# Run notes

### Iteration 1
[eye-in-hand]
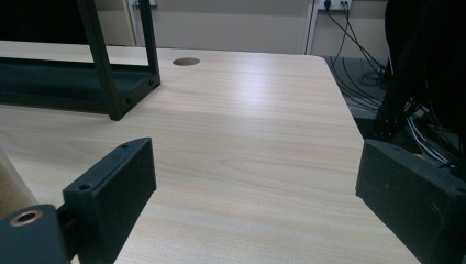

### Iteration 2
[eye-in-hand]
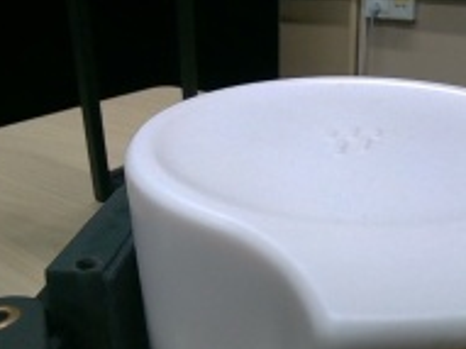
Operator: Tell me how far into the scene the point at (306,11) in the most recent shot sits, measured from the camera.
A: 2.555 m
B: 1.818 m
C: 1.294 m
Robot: B
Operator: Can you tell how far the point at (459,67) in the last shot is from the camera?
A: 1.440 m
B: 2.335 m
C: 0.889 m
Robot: A
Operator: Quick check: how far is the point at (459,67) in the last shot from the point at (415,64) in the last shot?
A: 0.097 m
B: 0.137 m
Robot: B
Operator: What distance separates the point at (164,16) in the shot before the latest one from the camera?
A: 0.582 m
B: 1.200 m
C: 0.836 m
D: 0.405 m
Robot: C
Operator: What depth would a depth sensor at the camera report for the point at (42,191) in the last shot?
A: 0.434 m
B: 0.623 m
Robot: A
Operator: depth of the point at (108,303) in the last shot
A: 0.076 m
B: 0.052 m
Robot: A
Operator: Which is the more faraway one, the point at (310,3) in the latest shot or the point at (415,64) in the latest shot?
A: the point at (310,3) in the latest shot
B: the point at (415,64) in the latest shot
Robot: A
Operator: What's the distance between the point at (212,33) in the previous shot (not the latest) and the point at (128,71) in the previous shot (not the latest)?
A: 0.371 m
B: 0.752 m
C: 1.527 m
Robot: B
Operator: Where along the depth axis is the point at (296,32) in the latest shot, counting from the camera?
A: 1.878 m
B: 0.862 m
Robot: A
